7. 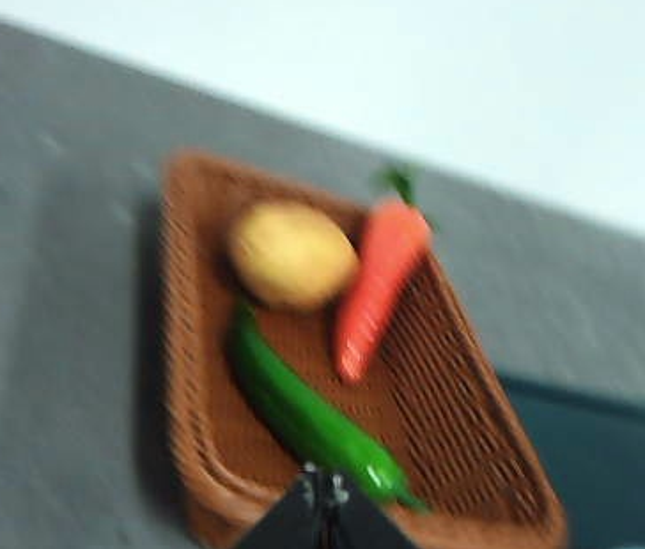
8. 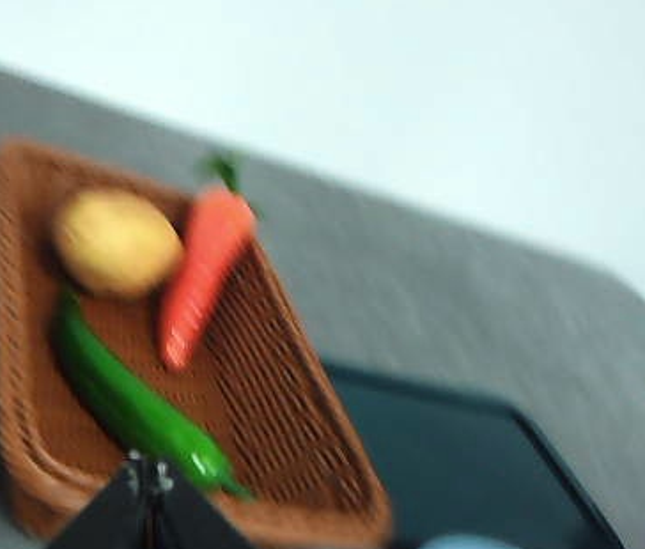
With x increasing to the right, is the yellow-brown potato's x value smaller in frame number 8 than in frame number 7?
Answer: Yes
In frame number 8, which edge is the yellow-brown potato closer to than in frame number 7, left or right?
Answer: Left
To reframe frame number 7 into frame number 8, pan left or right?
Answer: Right
